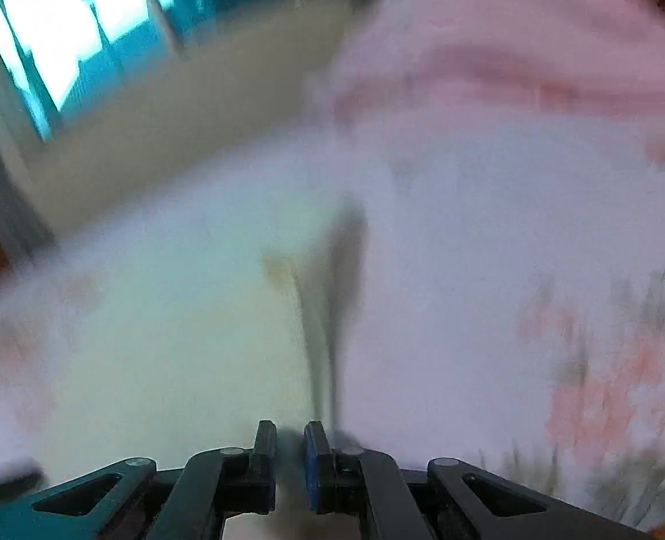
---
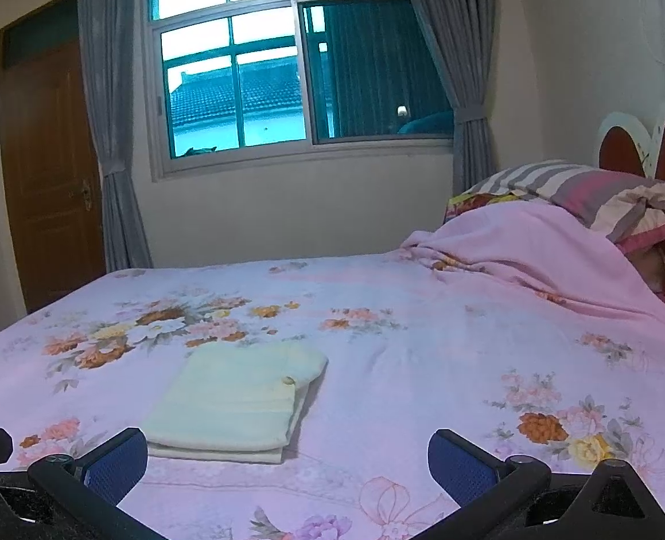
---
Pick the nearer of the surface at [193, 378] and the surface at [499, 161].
the surface at [193, 378]

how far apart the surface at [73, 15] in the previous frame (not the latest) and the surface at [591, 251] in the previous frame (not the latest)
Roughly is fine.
214 cm

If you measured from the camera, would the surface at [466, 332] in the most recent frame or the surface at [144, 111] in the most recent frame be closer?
the surface at [466, 332] in the most recent frame

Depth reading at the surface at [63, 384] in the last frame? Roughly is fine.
61 cm

